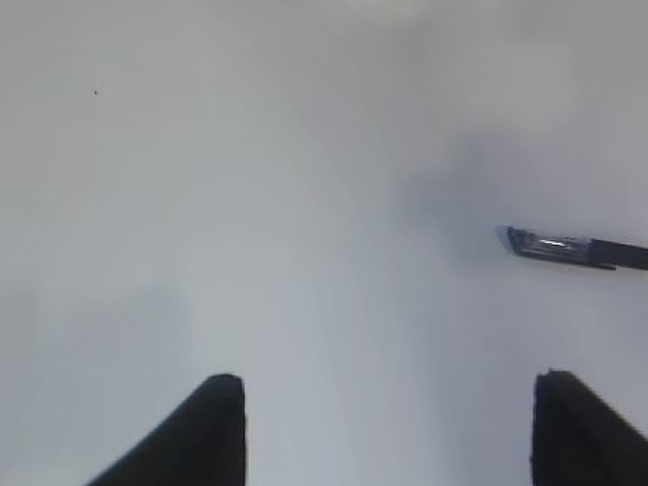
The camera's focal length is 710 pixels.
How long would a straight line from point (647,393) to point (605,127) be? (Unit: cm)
12.8 cm
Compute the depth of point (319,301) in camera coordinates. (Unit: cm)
33.2 cm
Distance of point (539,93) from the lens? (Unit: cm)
34.9 cm
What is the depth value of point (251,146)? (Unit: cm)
35.4 cm
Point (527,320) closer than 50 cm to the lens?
Yes
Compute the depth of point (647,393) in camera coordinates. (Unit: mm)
310 mm
